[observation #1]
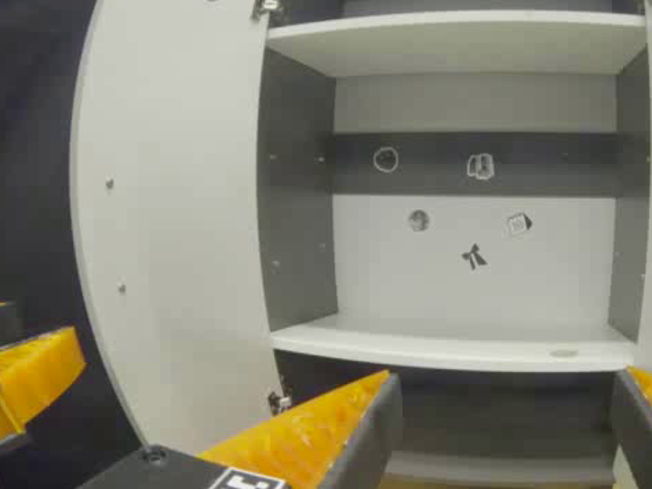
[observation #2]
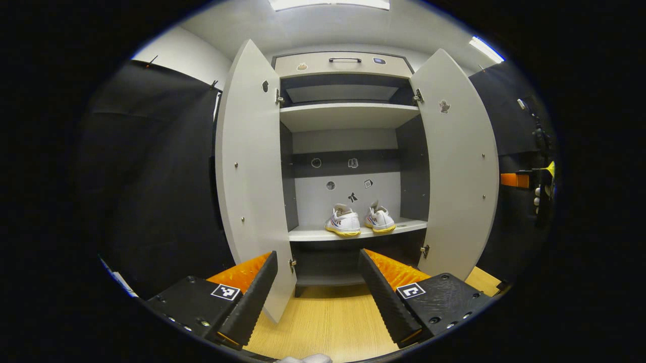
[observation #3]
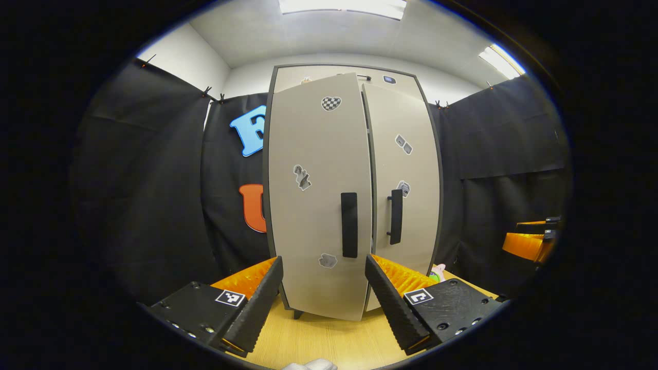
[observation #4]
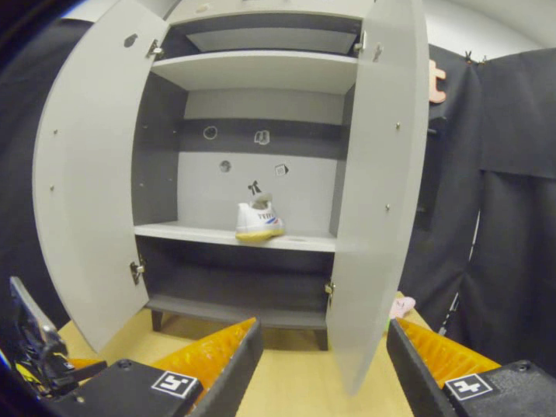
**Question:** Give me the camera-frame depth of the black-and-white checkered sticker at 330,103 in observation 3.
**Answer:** About 334 millimetres.

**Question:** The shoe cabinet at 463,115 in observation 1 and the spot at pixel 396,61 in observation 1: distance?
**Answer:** roughly 153 millimetres

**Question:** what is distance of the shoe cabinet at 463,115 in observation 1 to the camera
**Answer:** About 659 millimetres.

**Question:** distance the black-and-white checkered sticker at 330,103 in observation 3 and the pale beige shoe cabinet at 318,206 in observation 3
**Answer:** About 271 millimetres apart.

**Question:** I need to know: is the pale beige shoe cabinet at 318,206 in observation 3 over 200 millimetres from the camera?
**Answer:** yes

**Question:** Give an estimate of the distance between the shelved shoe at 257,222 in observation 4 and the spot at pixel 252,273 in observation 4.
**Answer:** Around 371 millimetres.

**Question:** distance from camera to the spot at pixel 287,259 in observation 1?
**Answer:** I'd say 633 millimetres.

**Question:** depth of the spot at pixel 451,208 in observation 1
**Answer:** The depth is 700 millimetres.

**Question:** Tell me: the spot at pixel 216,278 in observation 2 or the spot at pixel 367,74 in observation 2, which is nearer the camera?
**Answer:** The spot at pixel 216,278 in observation 2, I think.

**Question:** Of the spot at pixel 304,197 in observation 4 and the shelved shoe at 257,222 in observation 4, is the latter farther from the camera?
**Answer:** no

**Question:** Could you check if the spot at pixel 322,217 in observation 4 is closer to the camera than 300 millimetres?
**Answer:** no

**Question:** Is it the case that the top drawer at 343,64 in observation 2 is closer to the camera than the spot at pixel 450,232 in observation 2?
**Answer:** no

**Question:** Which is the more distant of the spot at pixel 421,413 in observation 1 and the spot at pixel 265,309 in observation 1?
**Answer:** Looks like the spot at pixel 421,413 in observation 1.

